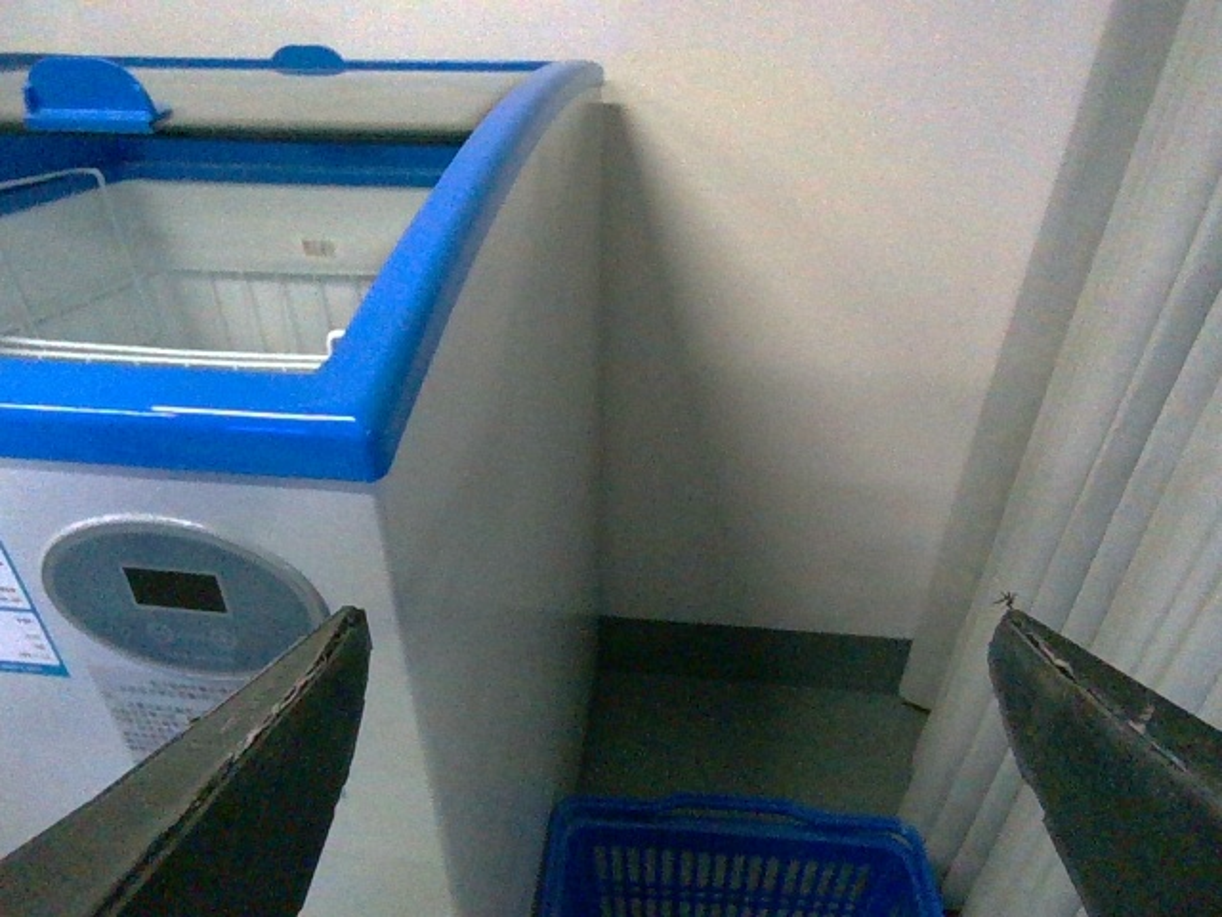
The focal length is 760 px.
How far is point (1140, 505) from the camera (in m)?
0.503
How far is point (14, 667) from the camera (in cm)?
31.6
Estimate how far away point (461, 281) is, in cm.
31.1
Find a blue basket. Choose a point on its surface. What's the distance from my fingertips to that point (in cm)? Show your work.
Where the fingertips would meet: at (671, 638), depth ≈ 10.0 cm
Blue basket: at (680, 854), depth ≈ 69.8 cm
Ahead = object depth - fingertip depth = 69.8 - 10.0 = 59.8 cm
Right of the fingertips ≈ 5.6 cm
Down from the fingertips ≈ 33.5 cm
Distance = sqrt(ahead^2 + right^2 + down^2) = sqrt(59.8^2 + 5.6^2 + 33.5^2) = 68.8 cm
